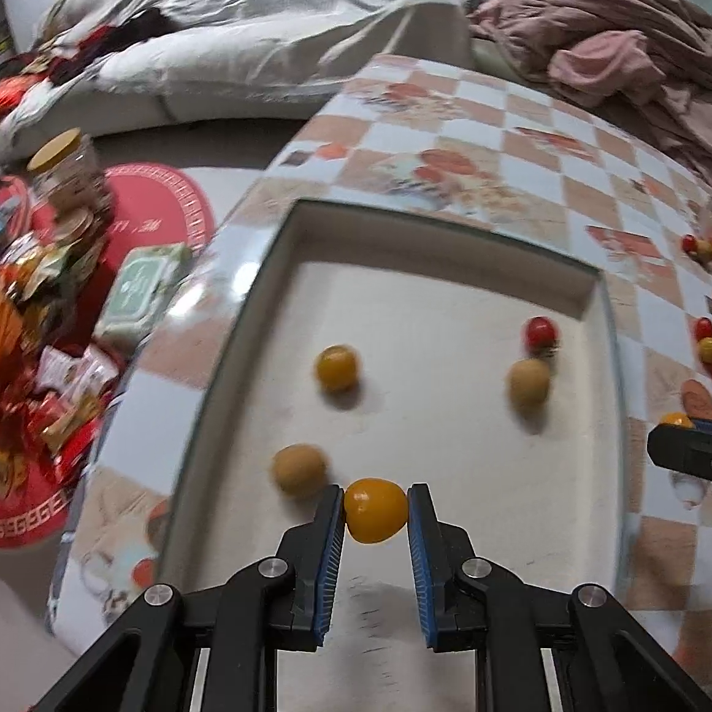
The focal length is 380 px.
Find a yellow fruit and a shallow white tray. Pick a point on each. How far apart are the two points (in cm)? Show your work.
Yellow fruit: at (337, 367), depth: about 18.7 cm
Shallow white tray: at (434, 237), depth: about 22.6 cm
Difference in the image plane: about 10.4 cm
Depth difference = 22.6 - 18.7 = 3.9 cm
Distance = sqrt(difference in the image plane^2 + depth difference^2) = sqrt(10.4^2 + 3.9^2) = 11.1 cm
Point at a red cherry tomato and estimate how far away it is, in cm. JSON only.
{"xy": [539, 333], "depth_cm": 20.4}
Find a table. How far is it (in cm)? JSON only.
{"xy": [495, 139], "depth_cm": 32.0}
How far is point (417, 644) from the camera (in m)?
0.153
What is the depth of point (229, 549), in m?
0.165
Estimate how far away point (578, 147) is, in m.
0.340
